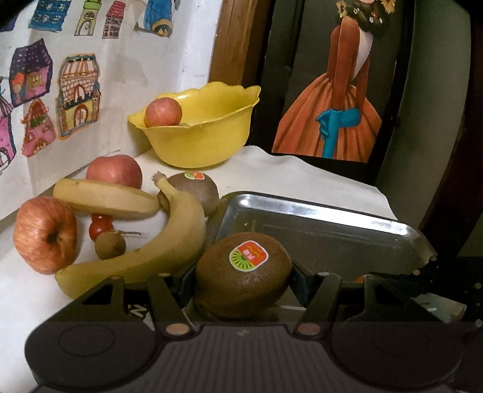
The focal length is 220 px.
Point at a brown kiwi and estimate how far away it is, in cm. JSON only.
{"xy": [227, 292], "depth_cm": 11.6}
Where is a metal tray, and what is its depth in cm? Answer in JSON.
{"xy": [346, 243], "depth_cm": 24.9}
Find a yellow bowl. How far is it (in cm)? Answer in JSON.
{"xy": [213, 128], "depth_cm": 28.2}
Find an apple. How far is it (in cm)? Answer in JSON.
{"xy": [121, 169], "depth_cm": 22.2}
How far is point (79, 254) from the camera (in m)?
0.17
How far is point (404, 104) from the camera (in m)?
1.10
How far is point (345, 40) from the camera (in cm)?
61.5
